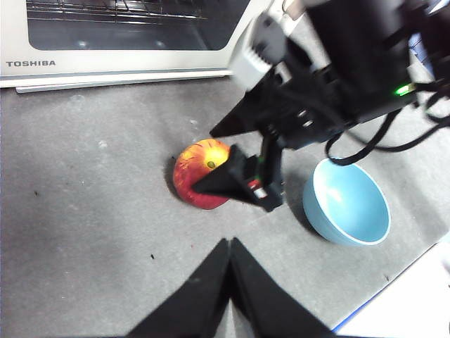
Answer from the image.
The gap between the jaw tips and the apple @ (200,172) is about 0.22 m.
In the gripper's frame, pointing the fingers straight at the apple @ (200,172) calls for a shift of 0.03 m to the left and 0.05 m down.
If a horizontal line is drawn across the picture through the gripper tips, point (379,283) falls below it.
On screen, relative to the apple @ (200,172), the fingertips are lower.
